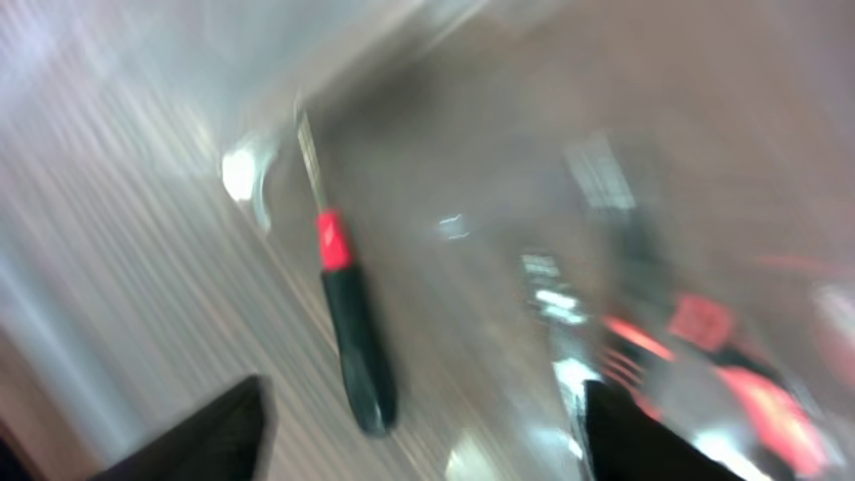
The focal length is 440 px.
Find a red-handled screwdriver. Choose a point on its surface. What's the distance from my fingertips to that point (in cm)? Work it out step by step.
Where the fingertips would meet: pixel (422, 398), depth ~ 9.5 cm
Red-handled screwdriver: pixel (366, 372), depth ~ 18.0 cm
Ahead = object depth - fingertip depth = 18.0 - 9.5 = 8.5 cm
Right of the fingertips ~ -2.3 cm
Down from the fingertips ~ 2.0 cm
Straight-line distance = sqrt(ahead**2 + right**2 + down**2) = sqrt(8.5**2 + (-2.3)**2 + 2.0**2) = 9.0 cm
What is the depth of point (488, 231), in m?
0.182
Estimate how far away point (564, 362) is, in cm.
18.5
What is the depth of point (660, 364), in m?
0.178
